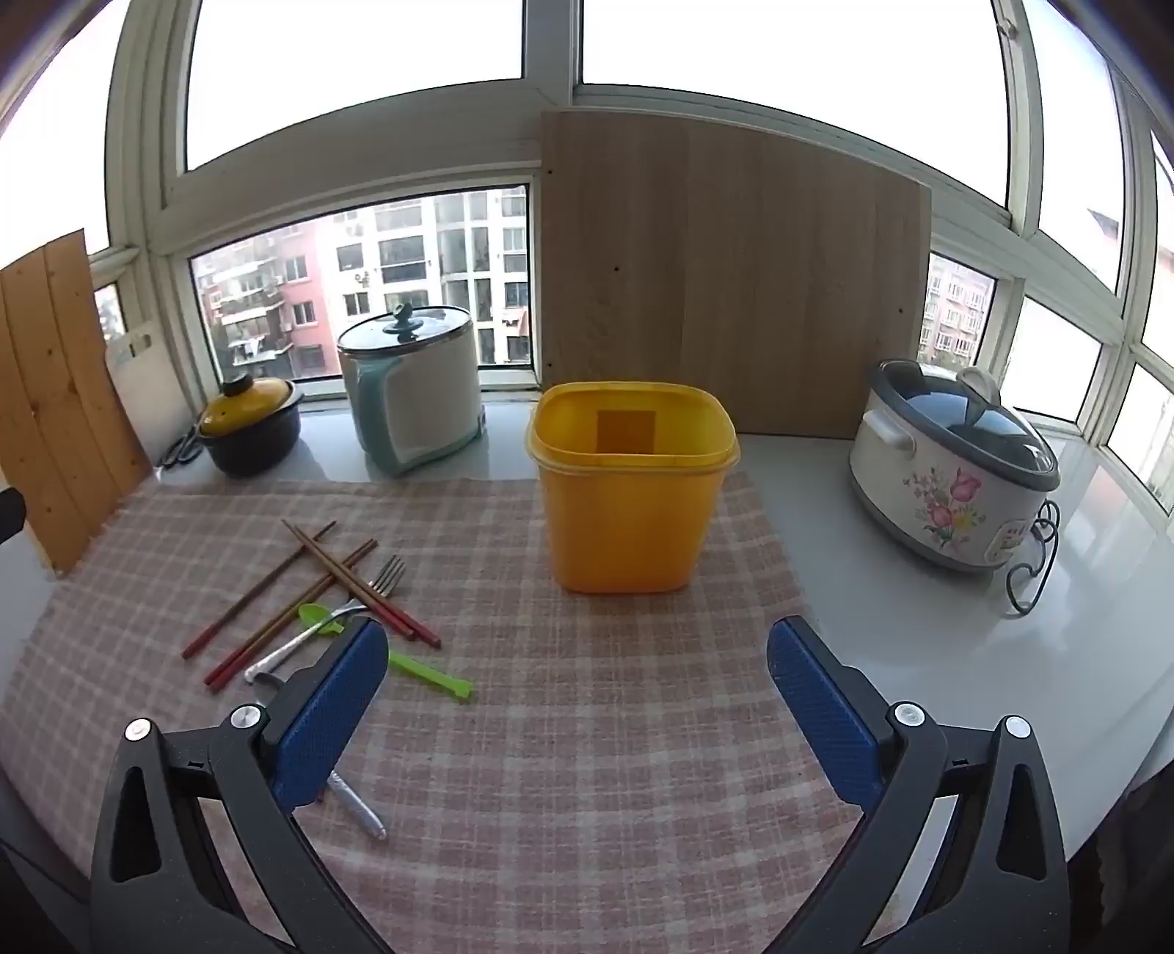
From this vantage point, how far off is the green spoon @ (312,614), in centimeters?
Close to 32.8 cm.

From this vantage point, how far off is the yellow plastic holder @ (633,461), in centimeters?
Close to 27.3 cm.

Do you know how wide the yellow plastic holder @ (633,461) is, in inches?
Just about 4.7 in.

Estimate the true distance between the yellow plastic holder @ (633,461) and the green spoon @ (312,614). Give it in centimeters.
Roughly 29.5 cm.

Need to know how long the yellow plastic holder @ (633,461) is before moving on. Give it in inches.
I make the yellow plastic holder @ (633,461) about 6.8 in.

